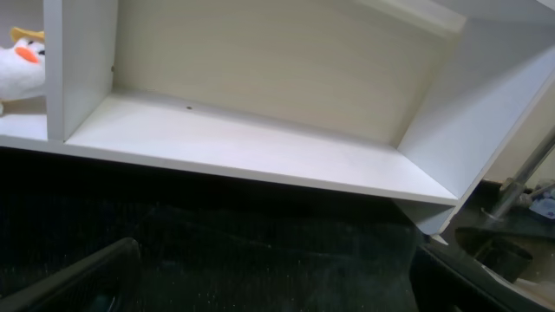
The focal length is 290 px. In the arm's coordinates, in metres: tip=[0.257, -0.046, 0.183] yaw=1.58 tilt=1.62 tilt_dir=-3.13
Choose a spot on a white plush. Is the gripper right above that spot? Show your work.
White plush: pixel (22, 68)
Going straight down, the gripper lands: below the image
Offset right in the image ≈ -0.234 m
Offset up in the image ≈ 0.188 m
Image right, in the arm's axes = (cos(yaw), sin(yaw)) = (cos(1.58), sin(1.58)) = (-0.009, 1.000)
Image up, in the arm's axes = (-sin(yaw), cos(yaw)) = (-1.000, -0.009)
Move = offset right * image right + offset up * image up = -0.234 * (-0.009, 1.000) + 0.188 * (-1.000, -0.009) = (-0.186, -0.236) m
Goal = tip + move = (0.257, -0.046) + (-0.186, -0.236) = (0.071, -0.282) m
Distance to move = sqrt((-0.186)^2 + (-0.236)^2) = 0.300 m
Lined up (within 0.02 m)? 0.300 >= 0.02, so no
